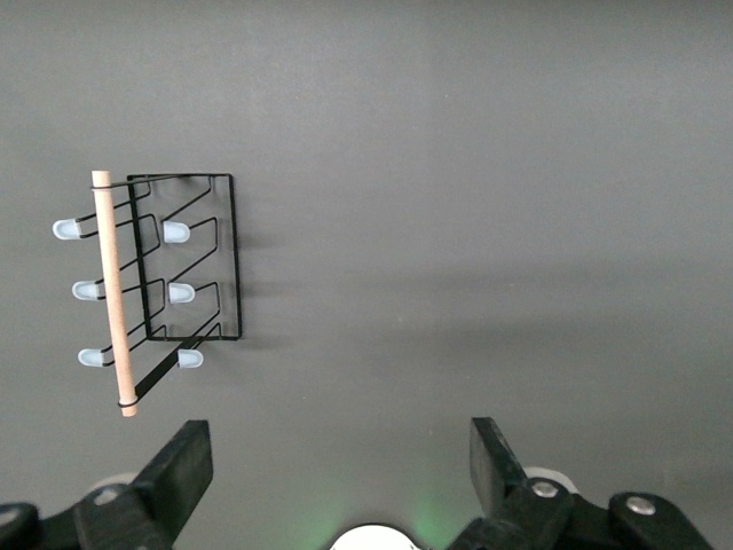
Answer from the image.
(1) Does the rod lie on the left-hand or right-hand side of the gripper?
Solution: Left.
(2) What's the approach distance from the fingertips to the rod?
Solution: 18.8 centimeters.
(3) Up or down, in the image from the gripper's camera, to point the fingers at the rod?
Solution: Up.
